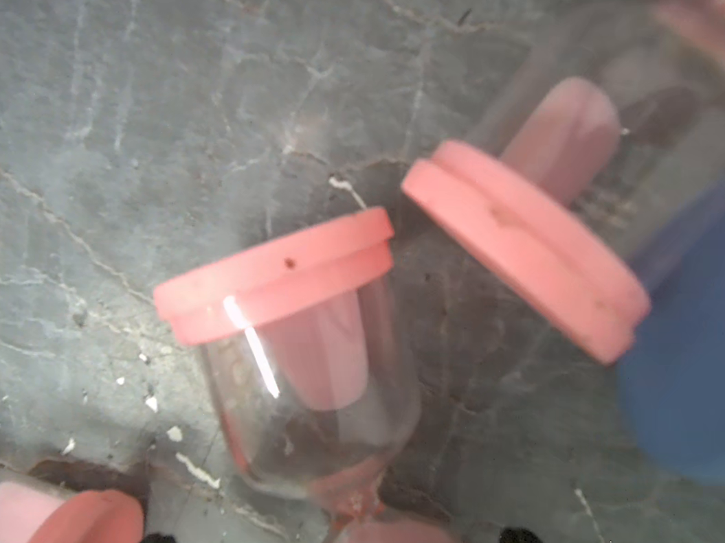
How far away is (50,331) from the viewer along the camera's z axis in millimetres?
112

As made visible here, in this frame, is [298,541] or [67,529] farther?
[298,541]

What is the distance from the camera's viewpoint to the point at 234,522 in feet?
0.370

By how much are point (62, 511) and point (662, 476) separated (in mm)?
128

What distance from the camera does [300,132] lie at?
102mm

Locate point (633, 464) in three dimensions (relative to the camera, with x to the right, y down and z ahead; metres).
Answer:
(0.059, 0.040, 0.102)

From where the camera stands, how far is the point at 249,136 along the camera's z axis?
4.05 inches

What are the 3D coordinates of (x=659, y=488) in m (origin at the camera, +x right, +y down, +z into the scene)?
(0.064, 0.044, 0.102)

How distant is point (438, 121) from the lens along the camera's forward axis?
99 millimetres

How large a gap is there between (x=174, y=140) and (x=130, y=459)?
7.5 cm

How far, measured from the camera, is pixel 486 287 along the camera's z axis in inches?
3.99

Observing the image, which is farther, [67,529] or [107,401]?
[107,401]

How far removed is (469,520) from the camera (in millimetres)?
107

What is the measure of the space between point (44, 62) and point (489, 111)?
0.101m

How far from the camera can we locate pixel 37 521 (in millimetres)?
96

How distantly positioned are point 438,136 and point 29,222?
0.326 feet

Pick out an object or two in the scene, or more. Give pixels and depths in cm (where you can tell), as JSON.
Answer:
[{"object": "pink hourglass", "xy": [297, 338]}, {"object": "worktop", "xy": [49, 95], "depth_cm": 10.6}]
